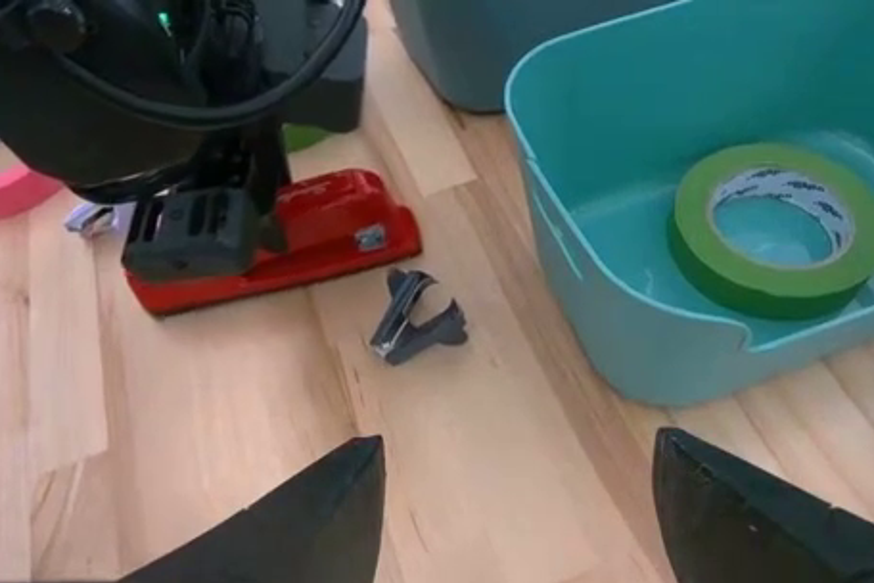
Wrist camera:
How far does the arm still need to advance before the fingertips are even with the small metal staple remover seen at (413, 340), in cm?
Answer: About 24.1cm
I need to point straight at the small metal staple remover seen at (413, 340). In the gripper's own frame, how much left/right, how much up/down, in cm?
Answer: 4.2cm left and 6.6cm down
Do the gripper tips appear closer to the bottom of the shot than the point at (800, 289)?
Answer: Yes
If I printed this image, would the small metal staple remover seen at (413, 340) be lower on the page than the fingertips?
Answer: No
